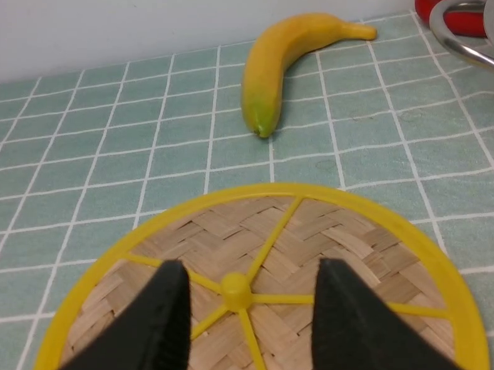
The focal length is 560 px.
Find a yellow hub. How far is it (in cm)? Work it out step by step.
Pixel: (235, 285)
Edges: (231, 272), (241, 309)
Apparent size = √((241 - 231)² + (309 - 272)²) = 38 px
Physical size ≈ 1.9 cm
Depth = focal length · physical size / apparent size = 560 · 1.9 / 38 = 28.0 cm
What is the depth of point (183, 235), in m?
0.343
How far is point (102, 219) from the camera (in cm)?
40.6
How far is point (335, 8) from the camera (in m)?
0.569
